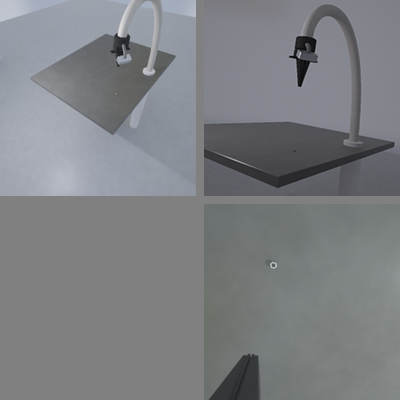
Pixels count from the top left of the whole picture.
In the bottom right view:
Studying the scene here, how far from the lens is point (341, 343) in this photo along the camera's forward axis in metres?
0.40

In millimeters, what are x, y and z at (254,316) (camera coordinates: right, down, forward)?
(-87, 26, 365)

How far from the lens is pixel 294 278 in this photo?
1.106 feet

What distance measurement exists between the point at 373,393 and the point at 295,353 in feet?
0.69

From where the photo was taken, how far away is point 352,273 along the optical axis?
0.34m

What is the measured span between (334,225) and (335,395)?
14.28 inches

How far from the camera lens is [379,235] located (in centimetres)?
31.2

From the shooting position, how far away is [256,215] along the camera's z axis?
11.56 inches

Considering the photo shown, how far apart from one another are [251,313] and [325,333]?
0.470ft

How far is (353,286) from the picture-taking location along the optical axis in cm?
34.7

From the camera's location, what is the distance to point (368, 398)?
1.536 ft

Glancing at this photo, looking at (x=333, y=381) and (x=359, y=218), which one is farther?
(x=333, y=381)

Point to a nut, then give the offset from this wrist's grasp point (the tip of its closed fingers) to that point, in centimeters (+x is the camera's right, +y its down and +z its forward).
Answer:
[273, 266], offset (-1.8, -9.0, 21.3)

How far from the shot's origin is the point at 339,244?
0.32m

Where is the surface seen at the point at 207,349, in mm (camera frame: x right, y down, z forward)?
(-185, 93, 394)

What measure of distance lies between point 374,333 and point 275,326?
0.624 ft

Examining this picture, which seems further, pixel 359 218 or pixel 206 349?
pixel 206 349
